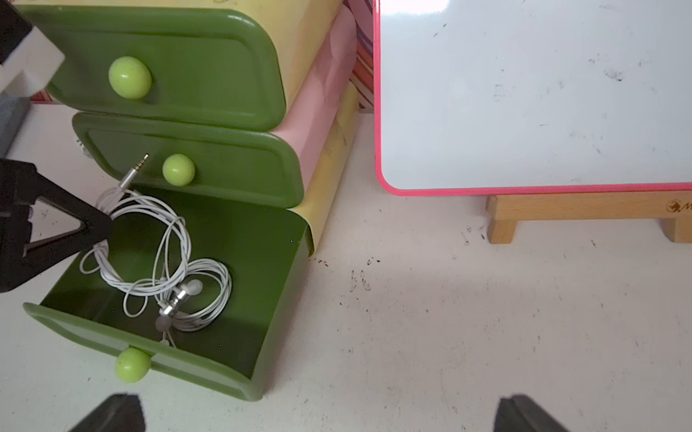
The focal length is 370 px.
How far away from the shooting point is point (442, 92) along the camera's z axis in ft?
1.011

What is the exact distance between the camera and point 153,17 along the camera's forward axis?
196 millimetres

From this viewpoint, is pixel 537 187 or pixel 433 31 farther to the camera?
pixel 537 187

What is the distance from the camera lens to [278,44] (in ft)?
0.667

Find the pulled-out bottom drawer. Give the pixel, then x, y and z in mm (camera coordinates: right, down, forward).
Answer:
(272, 266), at (-72, 45, 353)

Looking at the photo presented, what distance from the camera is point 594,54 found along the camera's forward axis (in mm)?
296

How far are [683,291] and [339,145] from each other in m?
0.318

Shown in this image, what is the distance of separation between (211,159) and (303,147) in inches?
2.90

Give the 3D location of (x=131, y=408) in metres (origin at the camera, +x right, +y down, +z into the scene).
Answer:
(-0.053, 0.044, 0.088)

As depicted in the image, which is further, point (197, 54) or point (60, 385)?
point (60, 385)

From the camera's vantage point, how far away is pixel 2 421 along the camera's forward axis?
0.933 feet

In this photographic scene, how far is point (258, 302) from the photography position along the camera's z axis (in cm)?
33.3

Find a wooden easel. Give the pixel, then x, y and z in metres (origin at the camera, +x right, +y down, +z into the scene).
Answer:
[620, 210], at (0.225, -0.005, 0.319)

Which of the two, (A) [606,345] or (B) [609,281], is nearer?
(A) [606,345]

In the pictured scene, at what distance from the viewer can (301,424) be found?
0.277m

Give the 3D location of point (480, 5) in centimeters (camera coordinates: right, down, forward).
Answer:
(10.3, -15.1, 28.6)

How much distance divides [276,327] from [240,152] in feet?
0.416

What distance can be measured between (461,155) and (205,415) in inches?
11.38

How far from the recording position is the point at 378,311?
0.329m
